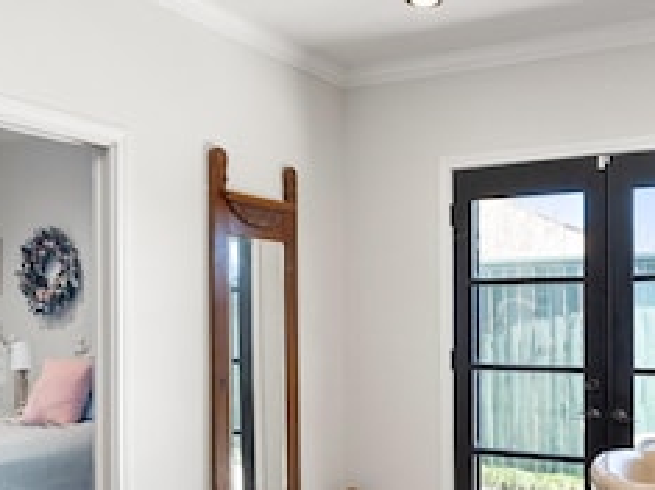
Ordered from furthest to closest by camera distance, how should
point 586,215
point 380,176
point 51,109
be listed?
point 380,176, point 586,215, point 51,109

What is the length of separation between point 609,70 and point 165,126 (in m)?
1.92

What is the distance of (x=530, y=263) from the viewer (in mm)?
3658

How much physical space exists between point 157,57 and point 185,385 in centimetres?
130

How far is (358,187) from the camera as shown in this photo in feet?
13.9

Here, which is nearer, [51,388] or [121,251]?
[121,251]

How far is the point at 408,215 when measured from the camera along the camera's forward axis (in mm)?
4043

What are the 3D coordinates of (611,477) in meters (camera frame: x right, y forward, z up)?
(0.61, 1.58, -0.50)

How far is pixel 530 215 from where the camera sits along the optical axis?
12.1 feet

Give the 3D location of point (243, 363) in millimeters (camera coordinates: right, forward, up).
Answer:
(-354, 3626, -547)

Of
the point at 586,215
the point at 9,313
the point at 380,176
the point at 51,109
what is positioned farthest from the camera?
the point at 9,313

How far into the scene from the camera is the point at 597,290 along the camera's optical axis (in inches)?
134

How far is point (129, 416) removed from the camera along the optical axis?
3.10 meters

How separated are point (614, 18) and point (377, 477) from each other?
8.18ft

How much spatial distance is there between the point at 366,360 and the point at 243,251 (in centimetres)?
91

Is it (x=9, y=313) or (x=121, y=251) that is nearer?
(x=121, y=251)

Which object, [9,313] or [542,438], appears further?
[9,313]

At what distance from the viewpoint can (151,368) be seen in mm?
3213

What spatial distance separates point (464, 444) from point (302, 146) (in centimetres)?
167

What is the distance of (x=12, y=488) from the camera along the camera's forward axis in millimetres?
3813

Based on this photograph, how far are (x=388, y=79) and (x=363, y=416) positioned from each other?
1748mm

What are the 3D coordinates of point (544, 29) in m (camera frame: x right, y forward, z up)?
(0.99, 3.55, 0.96)

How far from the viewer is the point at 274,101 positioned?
3.89m
